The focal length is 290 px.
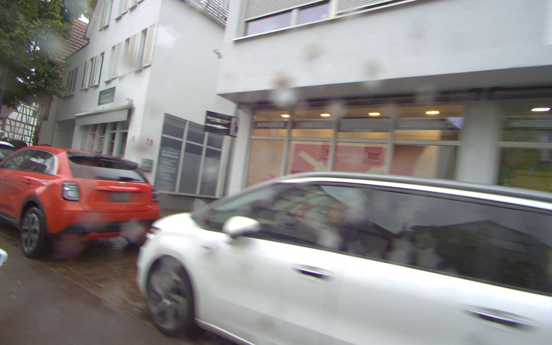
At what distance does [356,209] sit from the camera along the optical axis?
203 centimetres

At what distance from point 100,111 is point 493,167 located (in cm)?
1269

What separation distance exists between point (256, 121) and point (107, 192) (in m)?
3.99

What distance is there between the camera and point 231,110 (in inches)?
480

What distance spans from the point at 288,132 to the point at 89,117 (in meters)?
10.1

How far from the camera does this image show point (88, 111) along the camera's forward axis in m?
13.3

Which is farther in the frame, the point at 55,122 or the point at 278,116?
the point at 55,122

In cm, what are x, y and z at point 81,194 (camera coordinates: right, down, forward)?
(-267, 29, 394)

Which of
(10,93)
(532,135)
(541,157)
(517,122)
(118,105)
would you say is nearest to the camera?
(517,122)

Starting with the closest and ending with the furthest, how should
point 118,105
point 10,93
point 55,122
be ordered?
point 118,105 → point 10,93 → point 55,122

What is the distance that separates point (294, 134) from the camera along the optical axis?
7.72 metres

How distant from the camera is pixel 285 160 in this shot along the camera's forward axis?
21.7 ft

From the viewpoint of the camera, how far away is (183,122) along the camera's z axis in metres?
10.8

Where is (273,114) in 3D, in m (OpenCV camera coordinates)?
(-0.05, -1.48, 7.70)

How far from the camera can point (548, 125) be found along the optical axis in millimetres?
4219

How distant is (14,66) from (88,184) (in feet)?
38.4

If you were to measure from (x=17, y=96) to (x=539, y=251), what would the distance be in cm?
1763

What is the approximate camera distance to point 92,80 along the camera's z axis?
1340 centimetres

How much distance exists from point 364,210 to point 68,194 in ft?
12.8

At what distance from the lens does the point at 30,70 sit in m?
13.0

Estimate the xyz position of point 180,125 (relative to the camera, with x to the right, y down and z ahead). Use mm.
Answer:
(-3673, -1727, 11052)

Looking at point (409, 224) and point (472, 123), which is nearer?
point (409, 224)

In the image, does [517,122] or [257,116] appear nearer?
[517,122]
